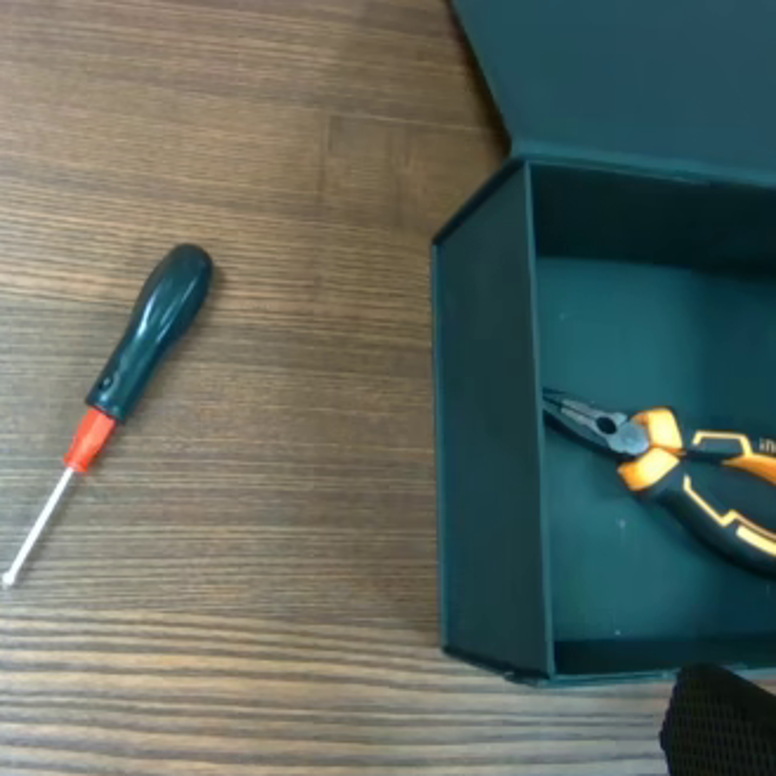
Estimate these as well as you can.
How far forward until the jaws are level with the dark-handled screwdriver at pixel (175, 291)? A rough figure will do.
22 centimeters.
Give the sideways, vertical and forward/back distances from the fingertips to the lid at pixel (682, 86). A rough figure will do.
Right: 15 centimeters, up: 6 centimeters and forward: 27 centimeters.
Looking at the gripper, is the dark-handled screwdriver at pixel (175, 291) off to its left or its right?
Left.
